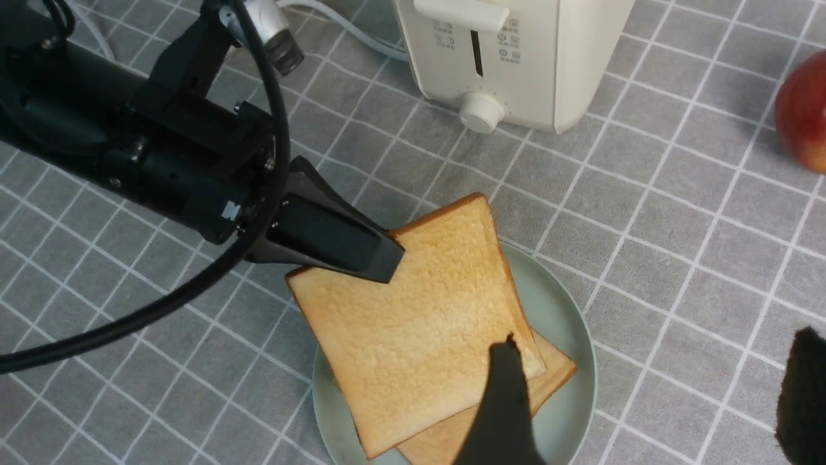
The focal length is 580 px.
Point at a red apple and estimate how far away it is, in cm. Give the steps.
Location: (801, 97)
Endpoints: (800, 64), (800, 164)
Span in pixels = 164 - 64 = 100 px
Real span: about 6.3 cm
Distance = focal length * real span / span in pixels = 580 * 6.3 / 100 = 36.5 cm
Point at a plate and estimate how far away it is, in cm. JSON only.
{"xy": [552, 310], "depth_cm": 39.7}
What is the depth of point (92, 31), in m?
0.601
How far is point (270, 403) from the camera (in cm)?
42.4
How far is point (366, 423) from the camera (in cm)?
34.1
